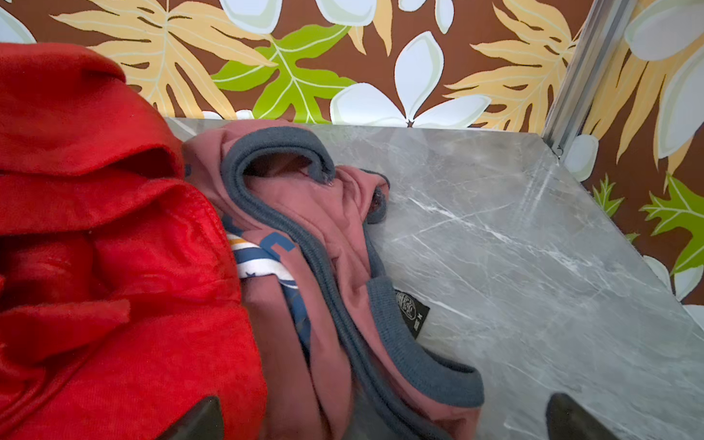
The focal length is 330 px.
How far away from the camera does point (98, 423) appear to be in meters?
0.109

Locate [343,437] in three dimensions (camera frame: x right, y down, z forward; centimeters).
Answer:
(-0.4, 10.9, 17.3)

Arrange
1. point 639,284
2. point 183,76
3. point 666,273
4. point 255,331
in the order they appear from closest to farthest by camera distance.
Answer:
1. point 255,331
2. point 639,284
3. point 666,273
4. point 183,76

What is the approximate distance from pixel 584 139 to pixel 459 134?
0.184 m

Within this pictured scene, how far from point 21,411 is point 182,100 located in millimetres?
439

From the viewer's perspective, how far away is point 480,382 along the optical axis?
17.0cm

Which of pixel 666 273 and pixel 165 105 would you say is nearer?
pixel 666 273

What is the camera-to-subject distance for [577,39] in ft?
1.329

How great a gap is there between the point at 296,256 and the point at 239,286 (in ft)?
0.104

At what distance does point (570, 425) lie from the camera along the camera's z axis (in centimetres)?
7.2

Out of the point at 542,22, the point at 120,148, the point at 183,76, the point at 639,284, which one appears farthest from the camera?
the point at 183,76

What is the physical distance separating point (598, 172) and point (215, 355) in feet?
1.587

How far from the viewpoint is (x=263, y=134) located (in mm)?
204

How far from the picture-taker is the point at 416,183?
347 millimetres

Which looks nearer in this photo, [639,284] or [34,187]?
[34,187]

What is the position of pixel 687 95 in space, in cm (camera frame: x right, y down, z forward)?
(32.5, -11.3, 28.8)

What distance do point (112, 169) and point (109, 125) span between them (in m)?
0.019

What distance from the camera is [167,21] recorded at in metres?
0.418

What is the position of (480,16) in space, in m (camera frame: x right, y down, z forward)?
(0.160, -0.235, 0.396)

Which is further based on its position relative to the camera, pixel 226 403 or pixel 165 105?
pixel 165 105

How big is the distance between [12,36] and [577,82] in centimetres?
70.5

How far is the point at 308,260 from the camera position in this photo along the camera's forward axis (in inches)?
7.43

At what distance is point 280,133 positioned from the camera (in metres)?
0.209
